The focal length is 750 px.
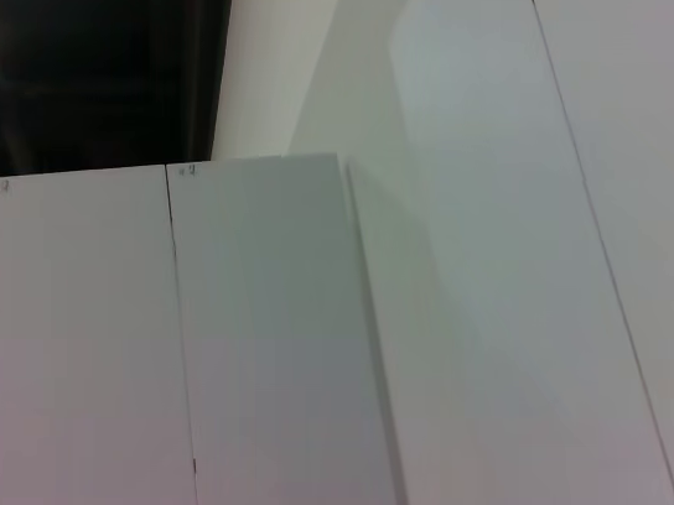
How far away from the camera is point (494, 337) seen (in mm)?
888

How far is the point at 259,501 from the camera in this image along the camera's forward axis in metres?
1.307

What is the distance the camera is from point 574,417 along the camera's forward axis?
739 mm

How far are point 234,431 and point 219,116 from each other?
187.0cm

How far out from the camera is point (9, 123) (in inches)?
140.45

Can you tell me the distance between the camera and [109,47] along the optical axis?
3.341 meters

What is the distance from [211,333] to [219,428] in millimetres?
171

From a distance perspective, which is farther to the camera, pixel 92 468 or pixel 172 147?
pixel 172 147

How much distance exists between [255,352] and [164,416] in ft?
0.627

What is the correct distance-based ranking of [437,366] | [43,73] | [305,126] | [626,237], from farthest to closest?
[43,73], [305,126], [437,366], [626,237]

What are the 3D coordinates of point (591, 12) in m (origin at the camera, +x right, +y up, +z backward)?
(0.223, 0.210, -0.652)

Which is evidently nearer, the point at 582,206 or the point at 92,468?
the point at 582,206

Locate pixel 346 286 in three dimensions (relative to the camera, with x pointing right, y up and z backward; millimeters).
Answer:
(18, -65, -1423)

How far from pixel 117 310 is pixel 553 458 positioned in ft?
2.888

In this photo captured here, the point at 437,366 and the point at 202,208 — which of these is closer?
the point at 437,366

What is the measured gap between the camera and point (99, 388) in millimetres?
1353

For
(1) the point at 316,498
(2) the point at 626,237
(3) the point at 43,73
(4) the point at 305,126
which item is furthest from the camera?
(3) the point at 43,73

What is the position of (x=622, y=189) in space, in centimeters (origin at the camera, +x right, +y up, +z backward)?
(24.4, 5.4, -63.4)

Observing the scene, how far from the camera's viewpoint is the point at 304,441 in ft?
4.389

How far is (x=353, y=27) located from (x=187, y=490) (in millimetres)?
845

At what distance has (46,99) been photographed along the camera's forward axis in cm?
350.2

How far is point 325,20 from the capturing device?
145.4 cm

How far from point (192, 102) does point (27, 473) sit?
1869mm
